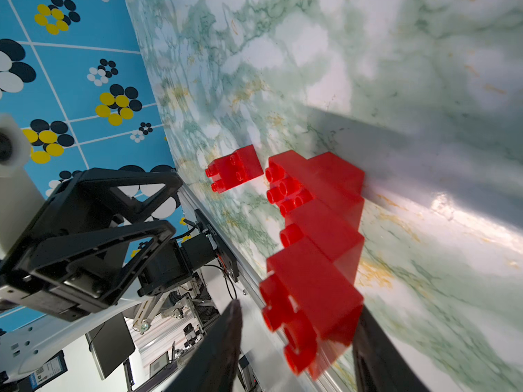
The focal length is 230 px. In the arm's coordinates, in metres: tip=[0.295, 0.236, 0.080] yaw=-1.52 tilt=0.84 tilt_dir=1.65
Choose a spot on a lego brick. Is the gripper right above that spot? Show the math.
Lego brick: pixel (312, 220)
Going straight down, the gripper lands at: (383, 231)
Gap right in the picture ≈ -0.010 m
Gap up in the picture ≈ 0.030 m
Picture right, in the arm's axes = (cos(yaw), sin(yaw)) = (cos(-1.52), sin(-1.52)) = (0.051, -0.999)
Picture up, in the arm's axes = (-sin(yaw), cos(yaw)) = (0.999, 0.051)
Move = gap right × picture right + gap up × picture up = -0.010 × (0.051, -0.999) + 0.030 × (0.999, 0.051) = (0.029, 0.012) m
Goal = tip + move = (0.295, 0.236) + (0.029, 0.012) = (0.324, 0.248) m
Length of the move = √(0.029² + 0.012²) = 0.031 m
Lined up (within 0.02 m)? 0.031 ≥ 0.02, so no
